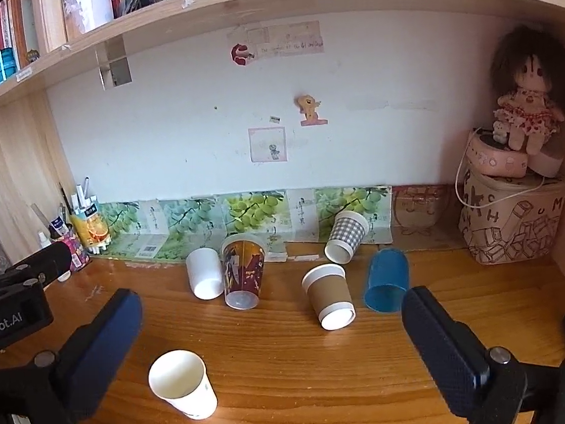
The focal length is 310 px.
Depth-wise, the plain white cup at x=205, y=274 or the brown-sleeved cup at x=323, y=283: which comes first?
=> the brown-sleeved cup
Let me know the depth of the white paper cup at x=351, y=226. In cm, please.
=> 56.9 cm
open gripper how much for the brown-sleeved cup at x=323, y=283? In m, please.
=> 0.058 m
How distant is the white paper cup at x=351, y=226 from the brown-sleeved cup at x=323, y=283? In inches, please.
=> 6.2 in
